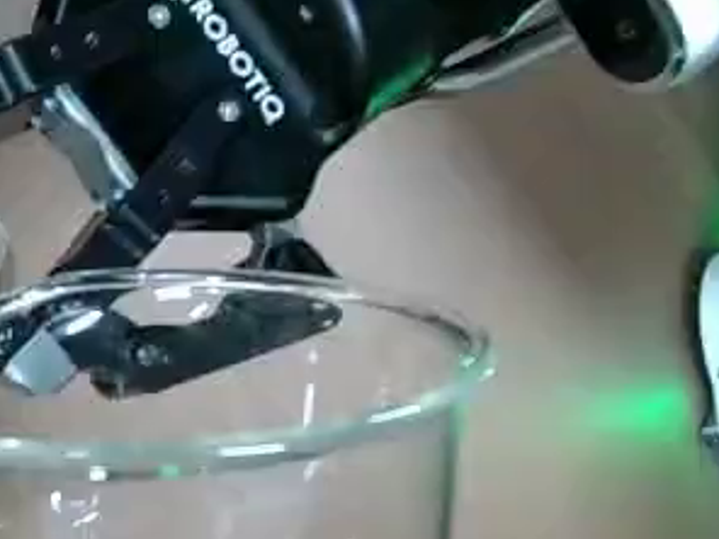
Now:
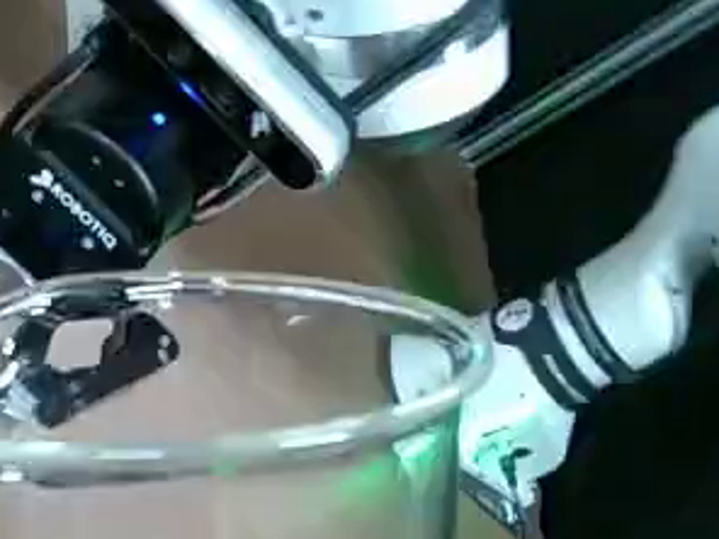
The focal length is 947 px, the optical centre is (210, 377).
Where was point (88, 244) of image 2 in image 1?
[231, 111]
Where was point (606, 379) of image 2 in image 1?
out of view
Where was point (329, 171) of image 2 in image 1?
[697, 53]
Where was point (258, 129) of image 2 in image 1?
out of view
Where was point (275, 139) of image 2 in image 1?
out of view
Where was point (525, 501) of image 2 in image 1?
out of view
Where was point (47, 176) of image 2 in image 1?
out of view
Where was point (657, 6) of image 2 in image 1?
out of view
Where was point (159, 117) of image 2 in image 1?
out of view
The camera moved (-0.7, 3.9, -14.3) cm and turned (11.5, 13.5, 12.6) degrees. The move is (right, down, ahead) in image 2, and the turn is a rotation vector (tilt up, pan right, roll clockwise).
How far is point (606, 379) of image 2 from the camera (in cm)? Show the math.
Same point in image 1: out of view, so can't triangulate
Estimated depth ≈ 87.2 cm
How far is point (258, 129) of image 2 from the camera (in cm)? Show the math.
Same point in image 1: out of view, so can't triangulate
Estimated depth ≈ 34.6 cm
